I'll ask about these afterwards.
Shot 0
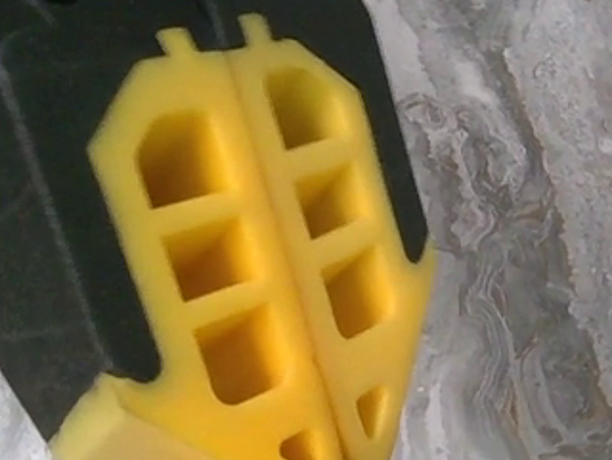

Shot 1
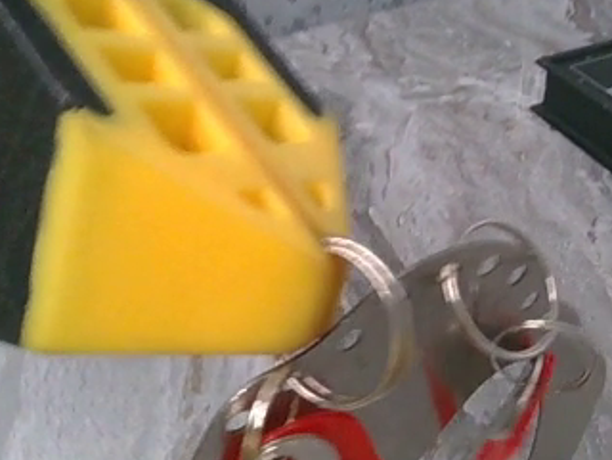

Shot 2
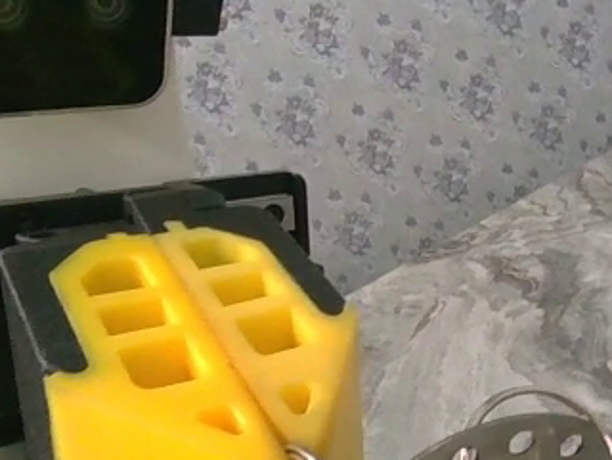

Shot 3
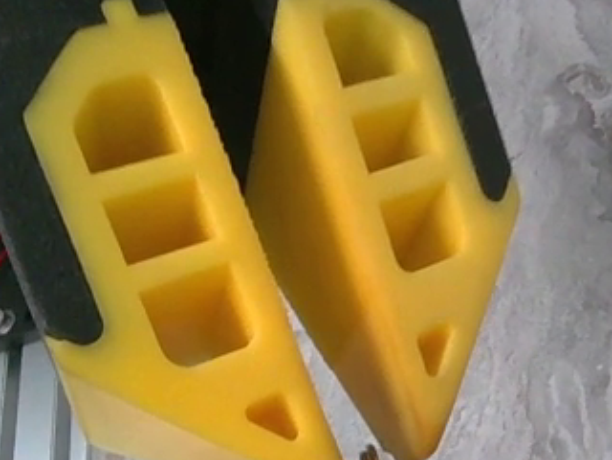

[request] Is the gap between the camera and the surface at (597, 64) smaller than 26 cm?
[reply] no
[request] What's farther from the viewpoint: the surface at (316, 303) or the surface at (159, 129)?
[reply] the surface at (316, 303)
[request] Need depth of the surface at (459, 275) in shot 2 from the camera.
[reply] approx. 65.2 cm
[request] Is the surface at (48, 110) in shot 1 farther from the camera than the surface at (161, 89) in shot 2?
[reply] no
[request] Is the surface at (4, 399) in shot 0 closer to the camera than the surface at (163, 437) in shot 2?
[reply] no
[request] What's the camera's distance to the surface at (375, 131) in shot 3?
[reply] approx. 9.9 cm
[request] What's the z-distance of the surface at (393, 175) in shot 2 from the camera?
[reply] approx. 75.2 cm
